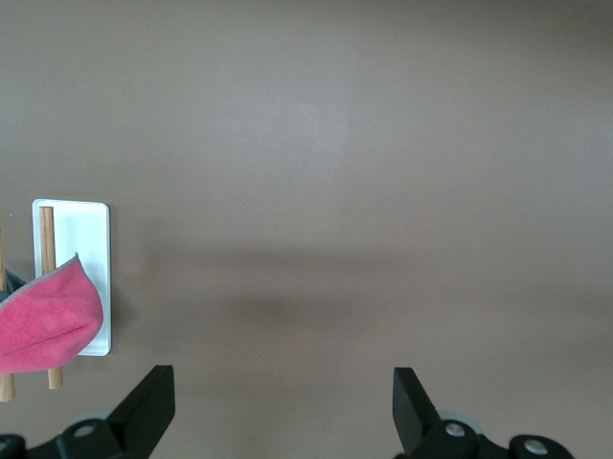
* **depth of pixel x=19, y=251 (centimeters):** 55
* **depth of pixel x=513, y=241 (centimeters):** 58
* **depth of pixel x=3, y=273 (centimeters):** 43
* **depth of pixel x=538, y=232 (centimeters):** 58
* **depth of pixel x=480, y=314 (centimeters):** 59
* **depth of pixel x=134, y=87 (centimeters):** 52
